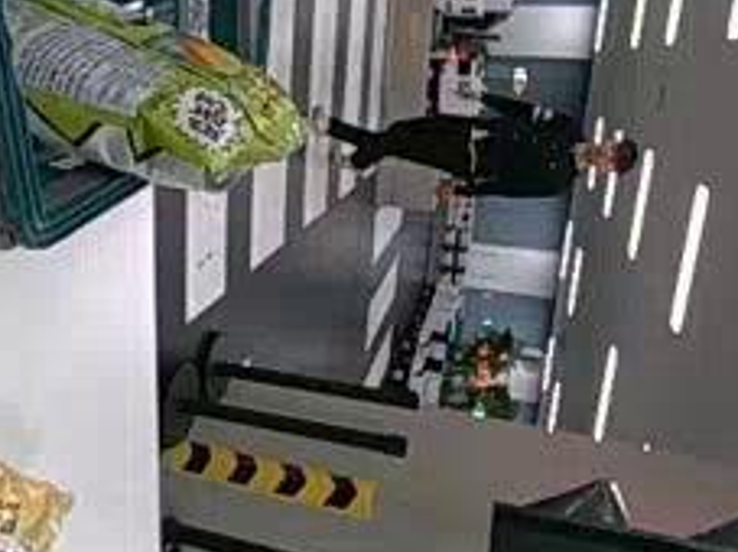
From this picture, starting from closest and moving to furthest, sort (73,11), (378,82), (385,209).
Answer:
(73,11) → (378,82) → (385,209)

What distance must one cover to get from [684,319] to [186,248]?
492.5 centimetres

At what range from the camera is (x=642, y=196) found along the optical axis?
8.70m

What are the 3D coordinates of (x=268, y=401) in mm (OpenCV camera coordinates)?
(-483, 587, 3312)

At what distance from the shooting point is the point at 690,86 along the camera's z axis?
279.64 inches

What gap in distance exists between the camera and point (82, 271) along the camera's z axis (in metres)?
0.58

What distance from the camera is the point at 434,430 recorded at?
3.17 m

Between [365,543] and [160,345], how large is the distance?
104.0 cm

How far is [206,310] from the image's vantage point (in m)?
2.93

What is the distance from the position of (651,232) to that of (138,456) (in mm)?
7981

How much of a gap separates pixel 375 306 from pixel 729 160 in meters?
3.54

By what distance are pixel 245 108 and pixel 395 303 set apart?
30.598 feet

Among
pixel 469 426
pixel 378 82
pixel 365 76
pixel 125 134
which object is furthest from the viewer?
pixel 378 82

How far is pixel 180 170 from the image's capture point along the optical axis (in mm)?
304

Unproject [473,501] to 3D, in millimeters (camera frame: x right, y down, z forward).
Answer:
(358, 817, 2698)

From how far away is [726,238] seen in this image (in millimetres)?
5586

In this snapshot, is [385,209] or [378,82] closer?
[378,82]

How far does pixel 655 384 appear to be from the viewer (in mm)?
6952

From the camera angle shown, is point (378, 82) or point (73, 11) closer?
point (73, 11)

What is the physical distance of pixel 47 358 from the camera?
0.55 m

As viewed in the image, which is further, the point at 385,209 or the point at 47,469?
the point at 385,209

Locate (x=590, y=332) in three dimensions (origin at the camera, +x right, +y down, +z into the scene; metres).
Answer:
(3.066, 0.796, 10.833)

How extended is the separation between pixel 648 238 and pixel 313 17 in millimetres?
5415
